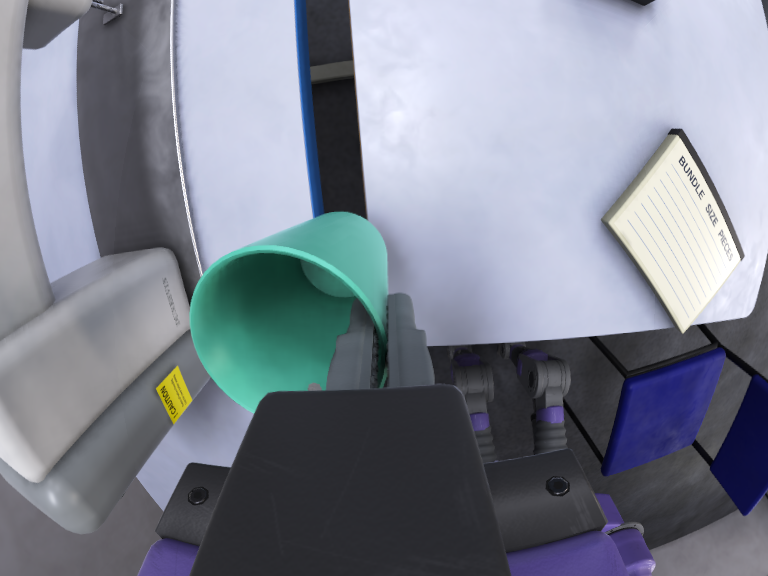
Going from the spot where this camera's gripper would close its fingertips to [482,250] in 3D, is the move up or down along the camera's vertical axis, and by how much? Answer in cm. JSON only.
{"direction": "up", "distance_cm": 4.7}

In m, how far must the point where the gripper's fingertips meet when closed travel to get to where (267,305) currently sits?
0.08

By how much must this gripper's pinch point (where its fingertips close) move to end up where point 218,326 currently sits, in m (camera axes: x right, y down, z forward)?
(-0.083, 0.009, -0.009)

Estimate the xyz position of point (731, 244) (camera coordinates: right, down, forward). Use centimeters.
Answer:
(41.8, -5.2, 26.2)

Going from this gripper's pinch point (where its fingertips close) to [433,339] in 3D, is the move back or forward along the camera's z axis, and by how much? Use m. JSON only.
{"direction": "forward", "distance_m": 0.193}

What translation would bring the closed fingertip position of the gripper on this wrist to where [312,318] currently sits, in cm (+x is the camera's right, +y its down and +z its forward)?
(-4.9, 1.1, 6.8)

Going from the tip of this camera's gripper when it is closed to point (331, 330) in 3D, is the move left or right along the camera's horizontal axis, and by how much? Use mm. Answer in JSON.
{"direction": "left", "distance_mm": 35}

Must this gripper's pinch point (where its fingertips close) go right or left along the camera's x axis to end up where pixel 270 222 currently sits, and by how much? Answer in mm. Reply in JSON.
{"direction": "left", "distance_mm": 113}

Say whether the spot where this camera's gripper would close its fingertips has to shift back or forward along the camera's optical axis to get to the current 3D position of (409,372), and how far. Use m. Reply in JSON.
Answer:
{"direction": "back", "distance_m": 0.065}

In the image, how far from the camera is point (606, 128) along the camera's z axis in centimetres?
26.0

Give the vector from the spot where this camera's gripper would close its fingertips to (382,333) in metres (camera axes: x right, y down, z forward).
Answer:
(0.000, 0.007, -0.037)

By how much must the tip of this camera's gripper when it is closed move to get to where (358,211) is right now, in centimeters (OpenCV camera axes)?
(-8.1, -25.4, 90.8)

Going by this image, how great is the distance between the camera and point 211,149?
30.2 centimetres

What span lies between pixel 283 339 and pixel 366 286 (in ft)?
0.31

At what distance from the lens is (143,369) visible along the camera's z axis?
268 millimetres

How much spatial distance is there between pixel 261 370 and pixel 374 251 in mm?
91

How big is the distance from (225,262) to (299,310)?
0.367 feet

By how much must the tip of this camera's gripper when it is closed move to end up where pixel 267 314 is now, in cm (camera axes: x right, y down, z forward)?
(-7.2, 0.6, 3.7)

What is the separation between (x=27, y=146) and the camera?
305 mm

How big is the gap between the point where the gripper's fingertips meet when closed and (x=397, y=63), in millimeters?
229
